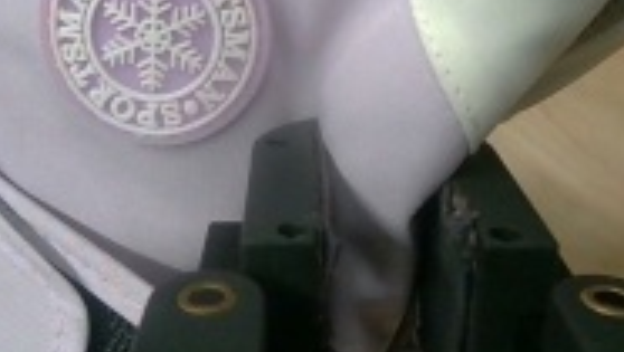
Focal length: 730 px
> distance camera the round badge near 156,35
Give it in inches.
It's roughly 3.6 in from the lens.
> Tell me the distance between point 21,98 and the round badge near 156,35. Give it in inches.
I'd say 0.9 in.
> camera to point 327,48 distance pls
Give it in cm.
Looks like 9.2 cm.
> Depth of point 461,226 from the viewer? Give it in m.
It's about 0.085 m away.
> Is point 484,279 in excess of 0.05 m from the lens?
Yes.
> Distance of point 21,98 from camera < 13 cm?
Yes.
